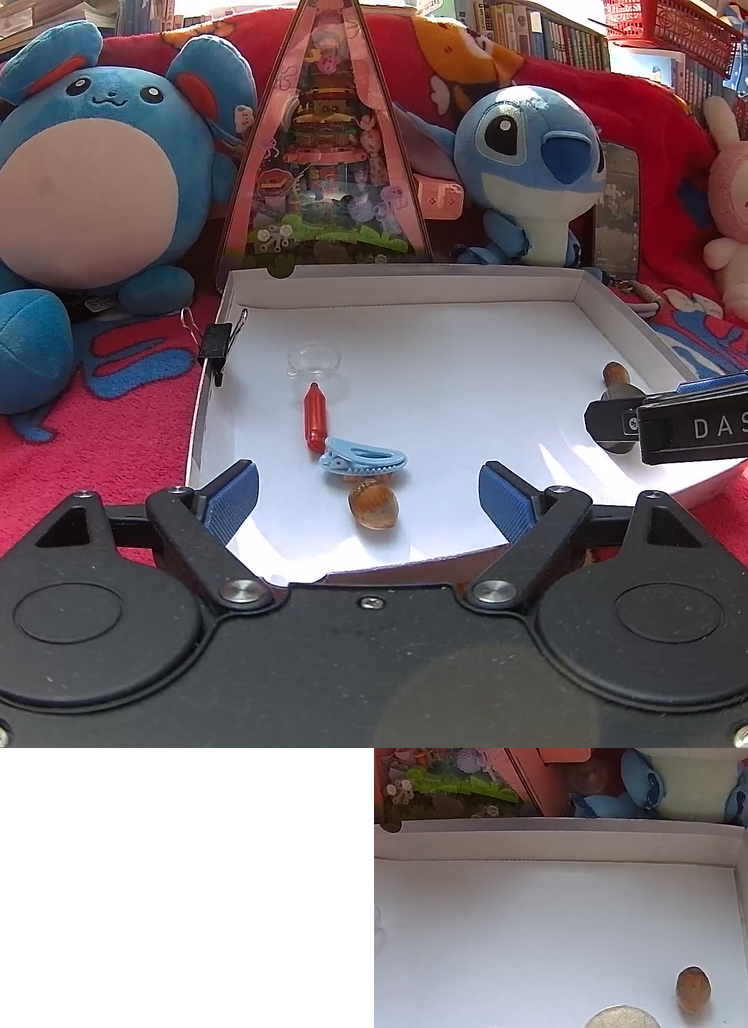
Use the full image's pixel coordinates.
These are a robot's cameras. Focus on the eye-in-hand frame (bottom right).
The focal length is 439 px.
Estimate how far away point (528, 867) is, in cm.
29.6
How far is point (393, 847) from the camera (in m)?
0.306
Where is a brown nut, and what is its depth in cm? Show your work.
Pixel: (694, 989)
Edges: (693, 966), (693, 1014)
Size in the image = 1014 - 966 = 48 px
True size: about 2.4 cm
Depth = focal length * true size / size in the image = 439 * 2.4 / 48 = 21.9 cm
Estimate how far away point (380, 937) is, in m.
0.252
